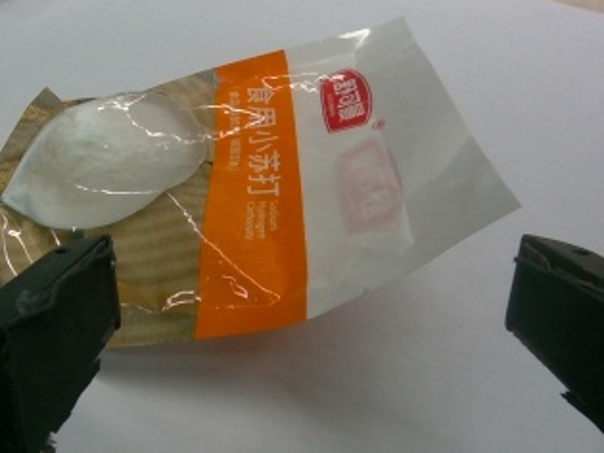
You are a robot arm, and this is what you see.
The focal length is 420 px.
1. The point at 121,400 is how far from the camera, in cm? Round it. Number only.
15
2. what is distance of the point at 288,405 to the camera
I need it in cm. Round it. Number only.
16
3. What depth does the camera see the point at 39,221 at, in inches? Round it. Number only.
6
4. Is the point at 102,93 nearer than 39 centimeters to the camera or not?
Yes
